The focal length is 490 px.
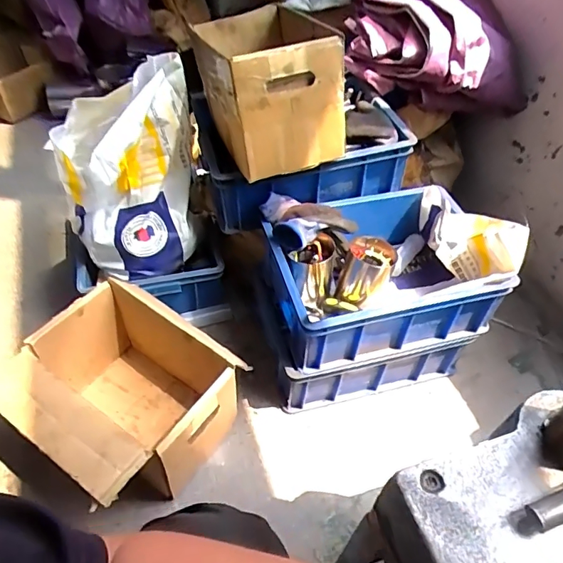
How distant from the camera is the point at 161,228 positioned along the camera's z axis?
0.973 meters

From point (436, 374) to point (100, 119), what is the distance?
83.1cm

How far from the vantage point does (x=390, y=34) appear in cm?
108.9

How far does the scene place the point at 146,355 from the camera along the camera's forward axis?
0.989m

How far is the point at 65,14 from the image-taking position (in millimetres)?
1538

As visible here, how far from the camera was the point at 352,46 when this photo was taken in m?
1.136

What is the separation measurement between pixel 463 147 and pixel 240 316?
76.5 cm

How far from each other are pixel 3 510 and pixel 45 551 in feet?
0.130

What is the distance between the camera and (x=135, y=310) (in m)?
0.918

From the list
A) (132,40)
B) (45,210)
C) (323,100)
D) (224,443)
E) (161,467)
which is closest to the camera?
(161,467)

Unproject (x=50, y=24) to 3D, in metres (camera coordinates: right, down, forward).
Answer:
(-0.747, -0.830, 1.573)

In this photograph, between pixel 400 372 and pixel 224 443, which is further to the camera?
pixel 400 372

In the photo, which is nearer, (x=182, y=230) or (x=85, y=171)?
(x=85, y=171)

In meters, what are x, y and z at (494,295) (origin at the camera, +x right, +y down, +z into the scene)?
(0.375, 0.025, 0.855)

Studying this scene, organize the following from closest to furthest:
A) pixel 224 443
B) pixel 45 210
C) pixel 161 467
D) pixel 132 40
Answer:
pixel 161 467, pixel 224 443, pixel 45 210, pixel 132 40

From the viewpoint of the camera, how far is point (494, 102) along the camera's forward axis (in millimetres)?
1128

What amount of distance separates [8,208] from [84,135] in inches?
22.85

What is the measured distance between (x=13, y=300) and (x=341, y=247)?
75.5 cm

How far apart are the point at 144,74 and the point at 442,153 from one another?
0.760 metres

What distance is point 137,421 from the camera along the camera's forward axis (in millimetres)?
946

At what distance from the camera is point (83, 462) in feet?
2.291

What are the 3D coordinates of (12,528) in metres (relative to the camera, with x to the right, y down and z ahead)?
(-0.148, 0.136, 0.267)

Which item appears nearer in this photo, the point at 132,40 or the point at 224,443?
the point at 224,443
